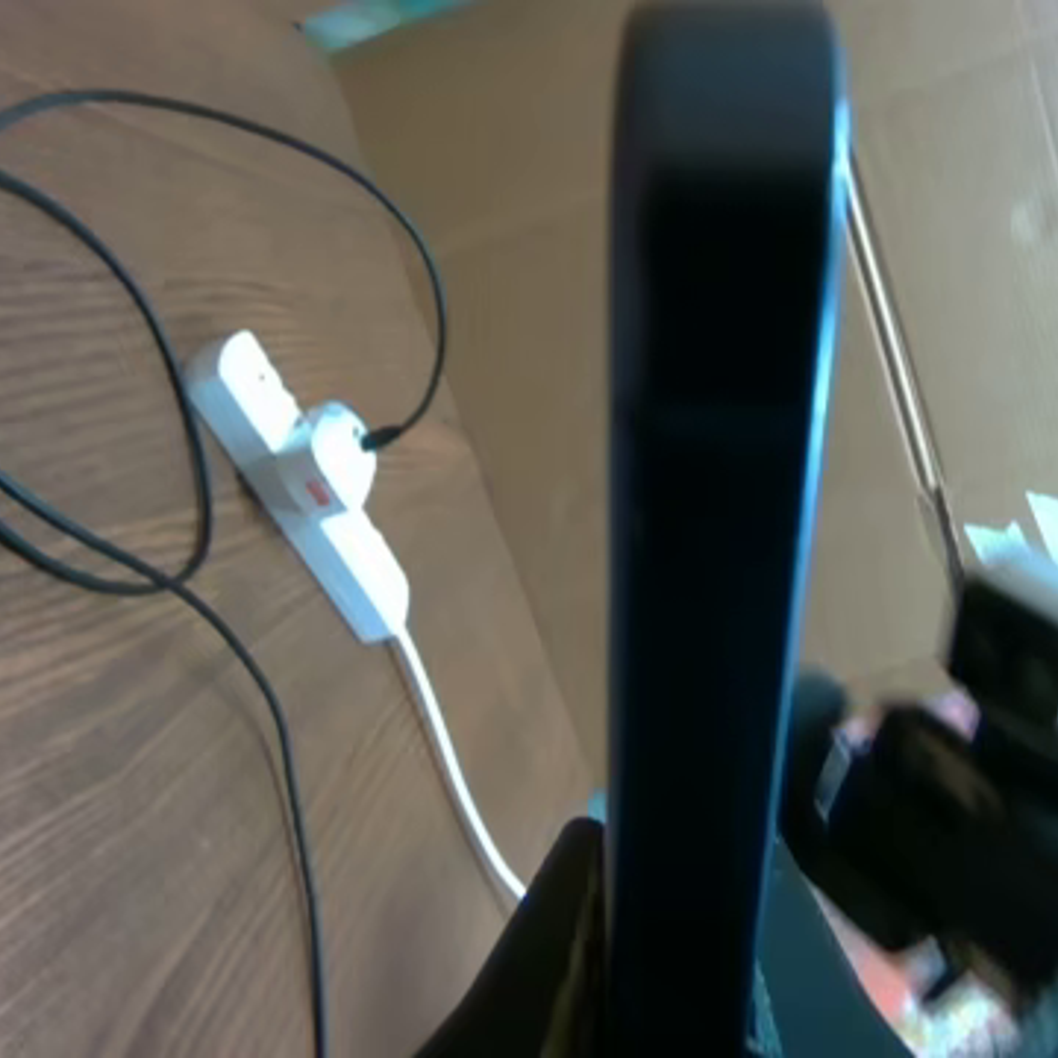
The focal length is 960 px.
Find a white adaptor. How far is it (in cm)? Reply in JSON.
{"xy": [298, 454], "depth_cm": 51.2}
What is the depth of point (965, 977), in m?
0.28
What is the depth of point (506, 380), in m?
0.98
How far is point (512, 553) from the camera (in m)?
1.01
